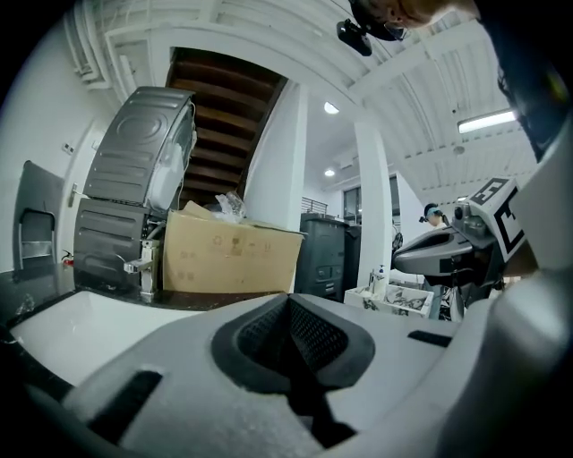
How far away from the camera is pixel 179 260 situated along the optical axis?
1.241 feet

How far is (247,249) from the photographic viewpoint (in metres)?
0.474

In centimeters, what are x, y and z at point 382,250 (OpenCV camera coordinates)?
(84.7, 20.8, 101.9)

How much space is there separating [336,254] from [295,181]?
28.80 inches

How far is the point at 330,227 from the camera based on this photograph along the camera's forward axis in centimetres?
113.8

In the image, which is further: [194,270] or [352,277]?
[352,277]

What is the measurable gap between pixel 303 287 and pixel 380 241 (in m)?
0.788

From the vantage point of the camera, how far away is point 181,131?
66.8cm

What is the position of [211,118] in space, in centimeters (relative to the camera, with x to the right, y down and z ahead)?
(-85.8, -126.9, 120.0)

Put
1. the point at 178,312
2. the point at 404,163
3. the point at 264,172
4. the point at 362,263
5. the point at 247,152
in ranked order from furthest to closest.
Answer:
the point at 404,163 → the point at 247,152 → the point at 264,172 → the point at 362,263 → the point at 178,312

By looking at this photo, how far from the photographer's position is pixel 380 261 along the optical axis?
1017mm

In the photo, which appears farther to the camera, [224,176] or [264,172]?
[224,176]

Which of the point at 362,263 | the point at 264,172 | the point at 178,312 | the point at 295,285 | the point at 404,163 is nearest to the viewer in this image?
the point at 178,312

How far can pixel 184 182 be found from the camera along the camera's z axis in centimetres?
176.0

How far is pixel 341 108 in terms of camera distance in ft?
4.069

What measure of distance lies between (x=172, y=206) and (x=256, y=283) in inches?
33.00

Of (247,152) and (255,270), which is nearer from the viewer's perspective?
(255,270)

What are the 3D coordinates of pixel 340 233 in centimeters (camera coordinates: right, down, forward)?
(51.4, 6.4, 120.4)

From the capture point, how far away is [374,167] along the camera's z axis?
118.0 centimetres

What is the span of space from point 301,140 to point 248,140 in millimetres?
1076

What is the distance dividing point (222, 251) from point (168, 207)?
2.212 feet

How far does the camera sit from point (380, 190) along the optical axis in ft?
3.655

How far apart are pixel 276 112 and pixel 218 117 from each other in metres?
0.799
